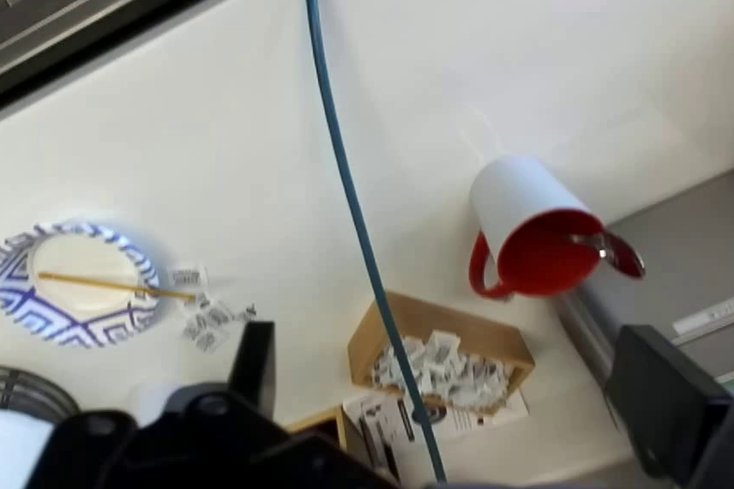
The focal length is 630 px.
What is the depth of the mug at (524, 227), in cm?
51.5
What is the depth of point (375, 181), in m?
0.59
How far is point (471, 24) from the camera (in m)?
0.50
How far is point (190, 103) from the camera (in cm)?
52.4
